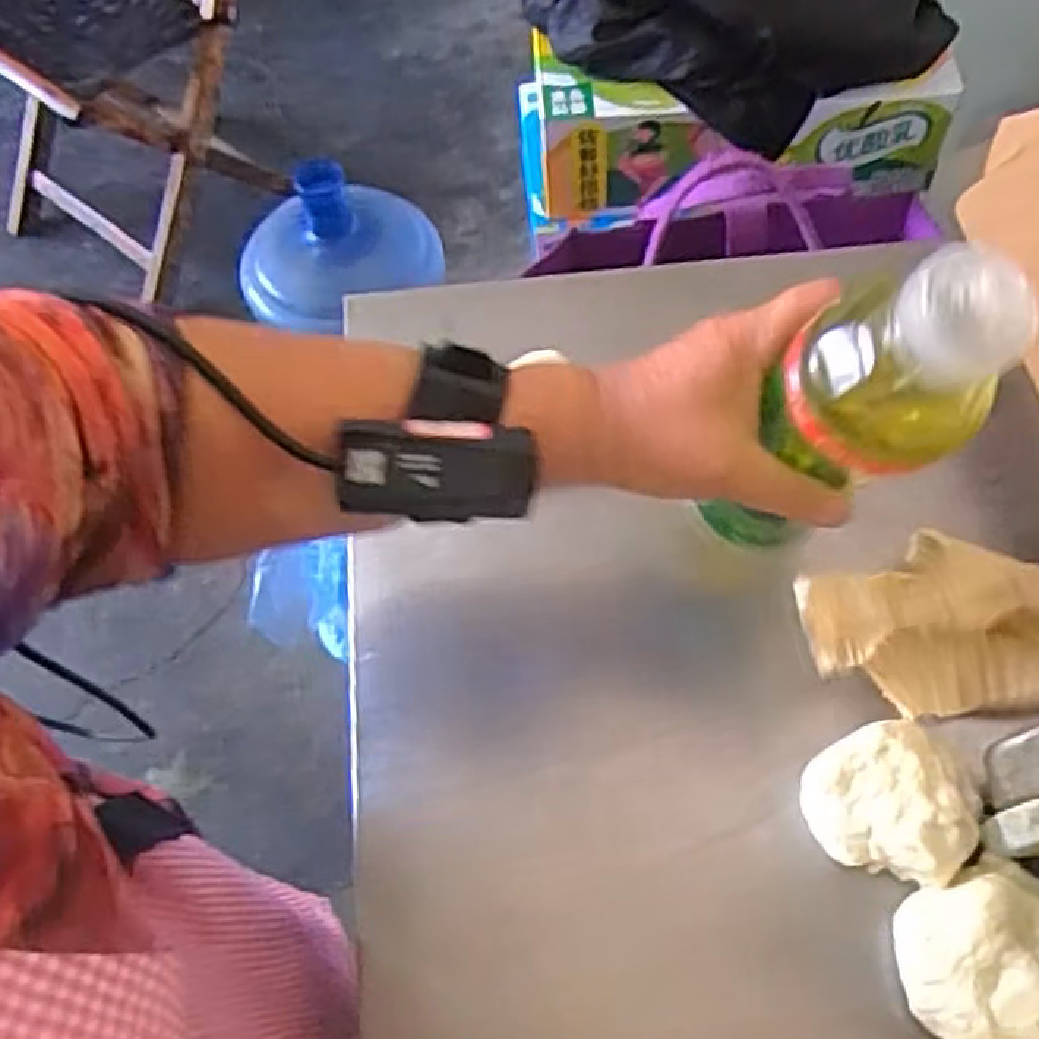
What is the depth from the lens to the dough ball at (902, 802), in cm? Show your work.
Opposite edges: (799, 802), (981, 802)
Real size parallel to the image plane ~ 7.9 cm
Size in the image = 981 - 799 = 182 px
Focal length ~ 1050 px
Depth = focal length * real size / size in the image = 1050 * 7.9 / 182 = 45.6 cm
